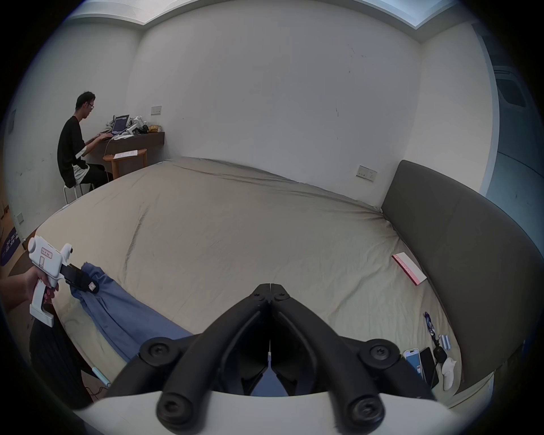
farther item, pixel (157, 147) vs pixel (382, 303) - pixel (157, 147)
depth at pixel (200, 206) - 69.5 centimetres
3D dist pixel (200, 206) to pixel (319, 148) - 99.1 centimetres
